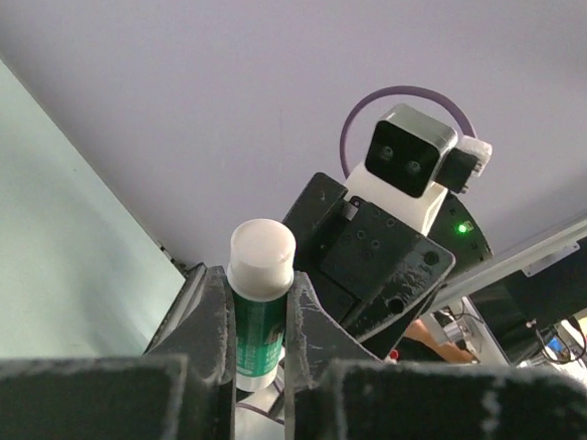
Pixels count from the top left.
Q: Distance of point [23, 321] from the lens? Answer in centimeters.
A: 44 cm
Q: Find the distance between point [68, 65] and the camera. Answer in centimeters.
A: 73 cm
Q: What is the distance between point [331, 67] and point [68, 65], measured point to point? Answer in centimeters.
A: 45 cm
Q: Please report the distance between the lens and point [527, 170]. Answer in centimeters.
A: 76 cm
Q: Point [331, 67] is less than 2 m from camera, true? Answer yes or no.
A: yes
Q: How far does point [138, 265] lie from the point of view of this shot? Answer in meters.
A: 0.67 m
